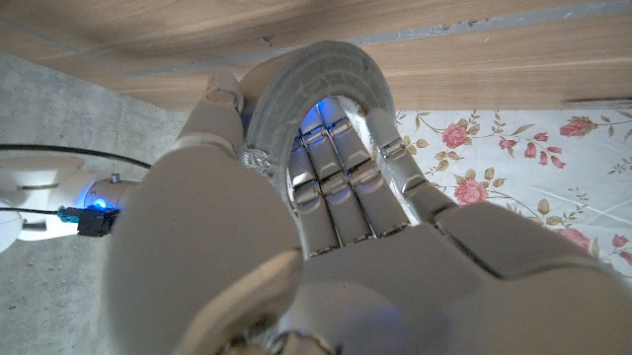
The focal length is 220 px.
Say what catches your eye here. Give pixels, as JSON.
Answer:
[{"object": "roll", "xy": [321, 84]}]

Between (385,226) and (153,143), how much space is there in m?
0.95

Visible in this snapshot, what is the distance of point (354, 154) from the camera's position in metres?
0.11

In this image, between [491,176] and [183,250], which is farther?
[491,176]

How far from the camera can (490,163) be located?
0.47m

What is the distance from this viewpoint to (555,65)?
28.0 centimetres

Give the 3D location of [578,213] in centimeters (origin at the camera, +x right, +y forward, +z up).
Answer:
(50.9, 42.8, -4.5)

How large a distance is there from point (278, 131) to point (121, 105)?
920 mm

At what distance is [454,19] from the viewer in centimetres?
22.8

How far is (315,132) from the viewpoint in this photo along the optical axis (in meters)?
0.12

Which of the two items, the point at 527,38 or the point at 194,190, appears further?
the point at 527,38

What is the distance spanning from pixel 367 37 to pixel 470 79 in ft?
0.61

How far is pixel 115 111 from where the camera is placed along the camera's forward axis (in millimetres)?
722

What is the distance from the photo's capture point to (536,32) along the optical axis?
23.0cm

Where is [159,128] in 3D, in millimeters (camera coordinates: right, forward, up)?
(-581, 808, 202)

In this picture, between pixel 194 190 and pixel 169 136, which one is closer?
pixel 194 190

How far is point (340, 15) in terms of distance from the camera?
0.25 metres
